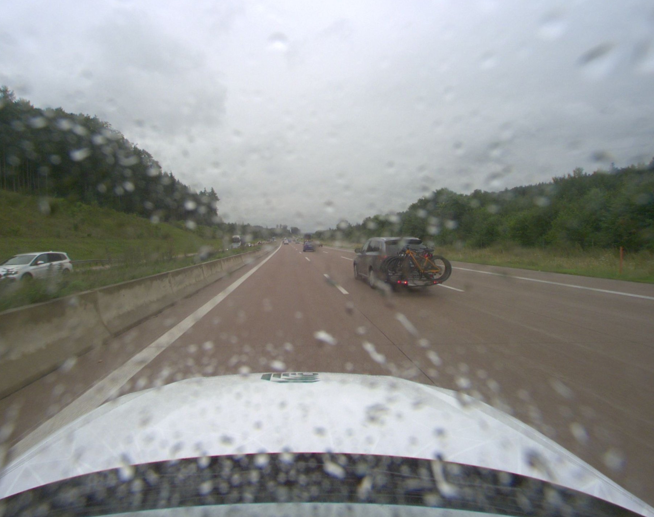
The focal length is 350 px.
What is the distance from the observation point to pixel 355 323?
6.63 meters

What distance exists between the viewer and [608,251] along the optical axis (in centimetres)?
2874

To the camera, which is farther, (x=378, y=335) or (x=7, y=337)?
(x=378, y=335)

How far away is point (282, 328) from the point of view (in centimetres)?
623

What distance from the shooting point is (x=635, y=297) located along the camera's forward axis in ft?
32.6

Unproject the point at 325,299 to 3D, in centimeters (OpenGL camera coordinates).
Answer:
(-10, -104, -927)

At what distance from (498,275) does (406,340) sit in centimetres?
1171

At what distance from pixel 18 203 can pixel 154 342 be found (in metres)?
65.6

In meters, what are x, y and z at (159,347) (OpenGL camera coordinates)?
(-2.47, -1.29, -4.91)

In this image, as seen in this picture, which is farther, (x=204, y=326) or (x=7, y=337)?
(x=204, y=326)

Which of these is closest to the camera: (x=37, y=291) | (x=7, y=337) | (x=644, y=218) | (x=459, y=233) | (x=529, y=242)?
(x=7, y=337)

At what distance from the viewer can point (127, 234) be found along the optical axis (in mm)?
68300

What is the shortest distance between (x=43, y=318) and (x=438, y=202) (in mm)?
78167

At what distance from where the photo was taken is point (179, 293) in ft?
29.9

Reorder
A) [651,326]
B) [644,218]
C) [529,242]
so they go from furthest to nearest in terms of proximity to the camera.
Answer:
[529,242] → [644,218] → [651,326]

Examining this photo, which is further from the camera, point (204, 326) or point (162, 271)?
point (162, 271)

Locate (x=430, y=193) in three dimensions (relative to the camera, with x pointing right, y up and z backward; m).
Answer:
(21.73, 14.10, -78.63)

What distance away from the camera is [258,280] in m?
13.8

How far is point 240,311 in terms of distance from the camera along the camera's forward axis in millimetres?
7603

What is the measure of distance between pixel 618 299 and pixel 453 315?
4.88 m

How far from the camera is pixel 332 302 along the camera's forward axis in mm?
8927

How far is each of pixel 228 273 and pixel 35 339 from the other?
40.6 feet

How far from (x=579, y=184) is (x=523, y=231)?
41.3 meters
